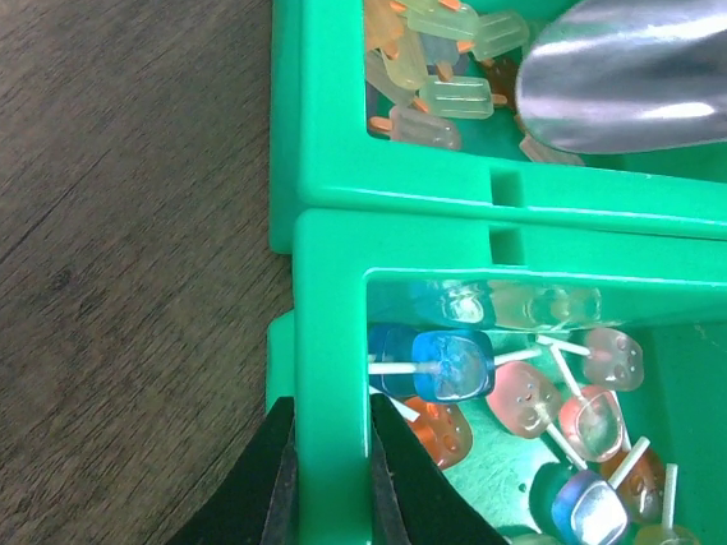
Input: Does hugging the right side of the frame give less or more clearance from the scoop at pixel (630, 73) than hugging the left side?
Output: less
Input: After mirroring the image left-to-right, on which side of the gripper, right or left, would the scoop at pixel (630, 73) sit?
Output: left
